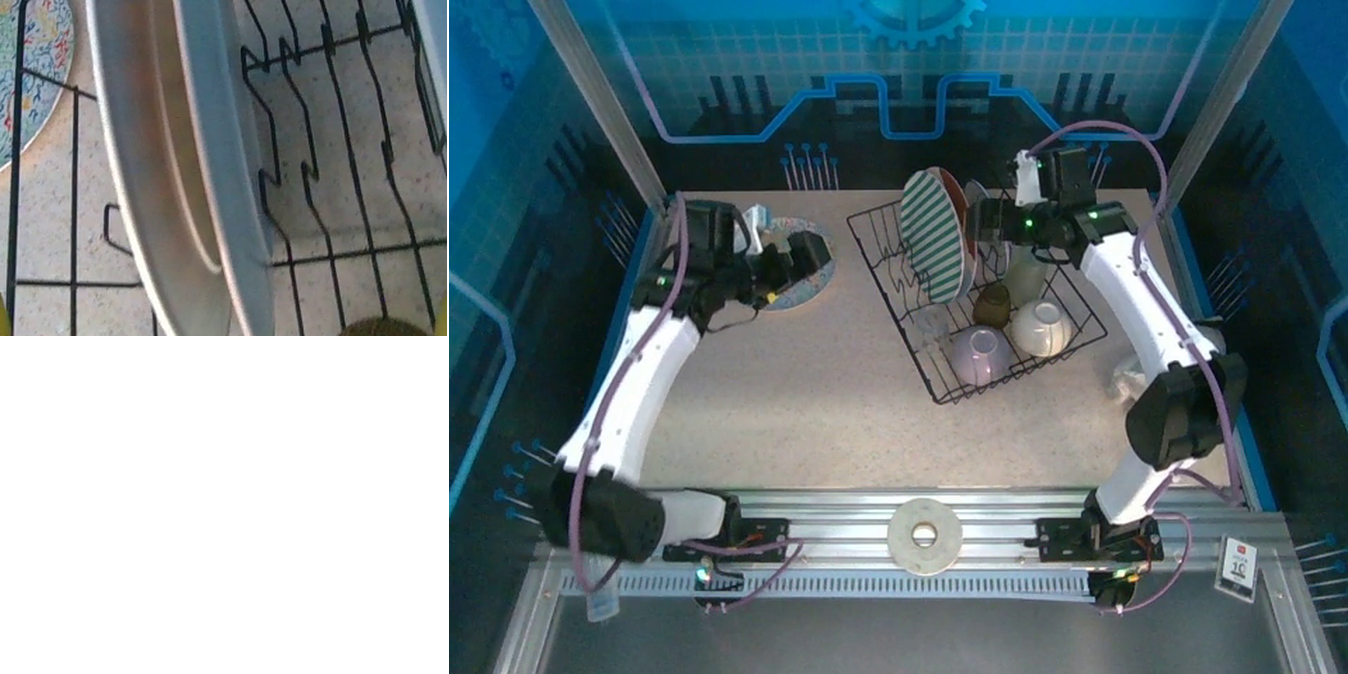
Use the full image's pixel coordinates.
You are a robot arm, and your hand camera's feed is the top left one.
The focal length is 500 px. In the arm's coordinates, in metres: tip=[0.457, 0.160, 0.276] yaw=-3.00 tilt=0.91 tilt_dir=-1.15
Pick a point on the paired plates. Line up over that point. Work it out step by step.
Paired plates: at (173, 110)
Going straight down, the gripper lands at: (342, 329)
Gap right in the picture ≈ -0.040 m
Gap up in the picture ≈ 0.075 m
Picture right, in the arm's axes = (cos(yaw), sin(yaw)) = (cos(-3.00), sin(-3.00)) = (-0.990, -0.141)
Picture up, in the arm's axes = (-sin(yaw), cos(yaw)) = (0.141, -0.990)
Move = gap right * picture right + gap up * picture up = -0.040 * (-0.990, -0.141) + 0.075 * (0.141, -0.990) = (0.050, -0.069) m
Target = tip + move = (0.457, 0.160) + (0.050, -0.069) = (0.507, 0.091) m
Length of the move = sqrt(0.050^2 + (-0.069)^2) = 0.085 m
Lined up before moving (within 0.02 m)? 0.085 >= 0.02, so no
